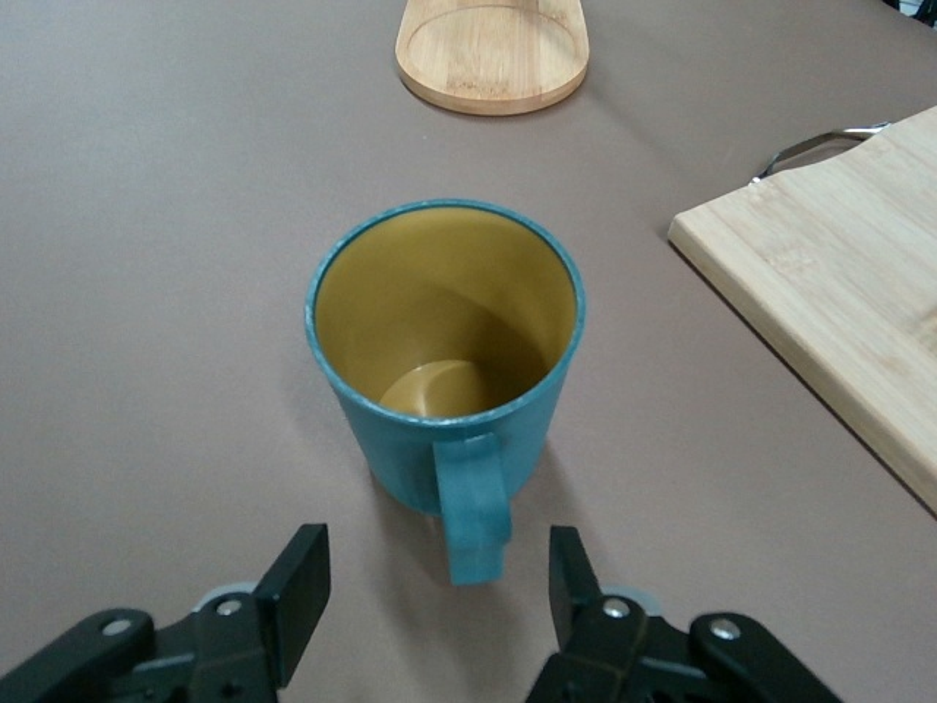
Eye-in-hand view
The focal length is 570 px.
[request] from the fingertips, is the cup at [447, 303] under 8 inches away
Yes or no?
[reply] Yes.
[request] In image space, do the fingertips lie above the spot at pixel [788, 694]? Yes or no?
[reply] Yes.
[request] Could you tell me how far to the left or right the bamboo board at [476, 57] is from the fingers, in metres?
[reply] 0.012 metres to the right.
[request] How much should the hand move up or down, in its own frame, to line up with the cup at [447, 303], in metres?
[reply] 0.078 metres up.
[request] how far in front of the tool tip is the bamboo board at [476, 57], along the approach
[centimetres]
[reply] Around 25.4 centimetres.
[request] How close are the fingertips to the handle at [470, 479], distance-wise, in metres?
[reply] Around 0.034 metres.
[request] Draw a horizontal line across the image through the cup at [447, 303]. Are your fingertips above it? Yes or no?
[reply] No.
